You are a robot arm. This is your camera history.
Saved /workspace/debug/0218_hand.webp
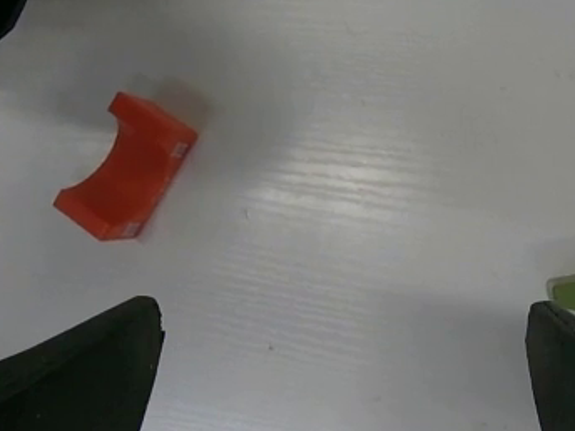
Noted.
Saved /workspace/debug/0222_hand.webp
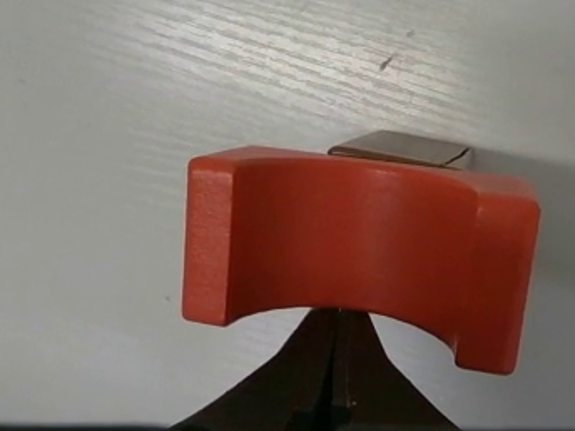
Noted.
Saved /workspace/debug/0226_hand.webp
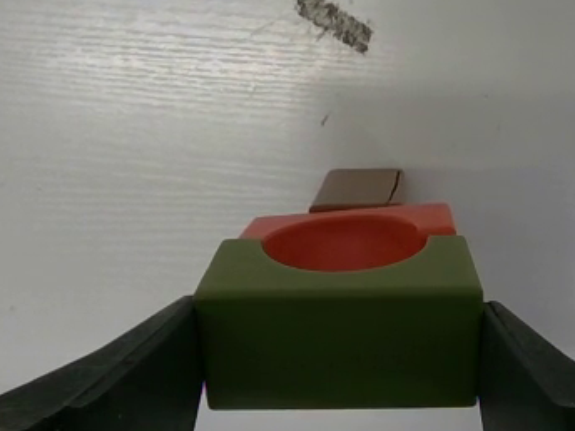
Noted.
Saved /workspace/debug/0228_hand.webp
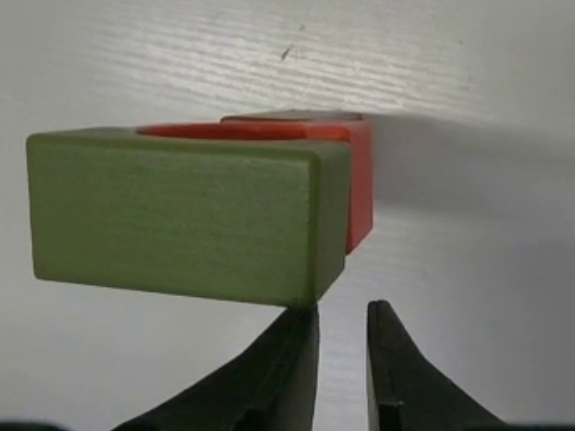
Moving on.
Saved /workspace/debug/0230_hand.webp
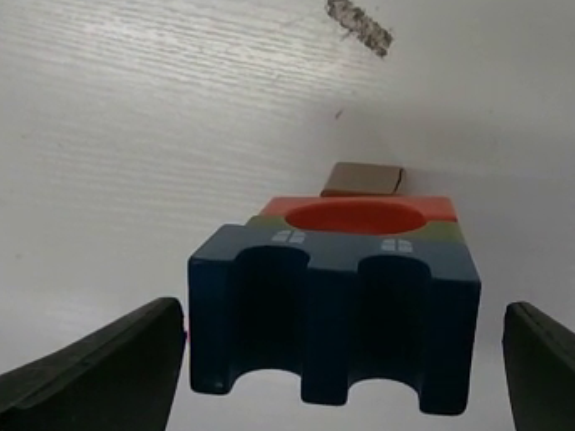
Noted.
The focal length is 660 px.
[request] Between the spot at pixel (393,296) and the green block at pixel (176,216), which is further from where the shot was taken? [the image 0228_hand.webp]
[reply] The spot at pixel (393,296).
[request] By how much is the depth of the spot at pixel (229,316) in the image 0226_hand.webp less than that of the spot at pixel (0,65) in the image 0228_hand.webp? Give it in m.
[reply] 0.135 meters.
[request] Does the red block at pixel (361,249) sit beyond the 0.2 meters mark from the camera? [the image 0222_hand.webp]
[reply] No.
